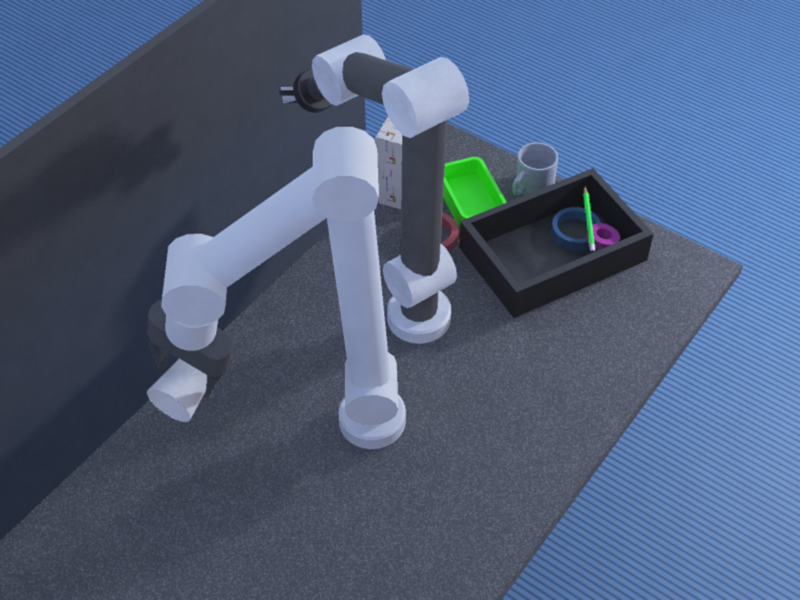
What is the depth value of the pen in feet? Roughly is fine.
7
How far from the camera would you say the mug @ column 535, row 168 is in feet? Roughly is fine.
8
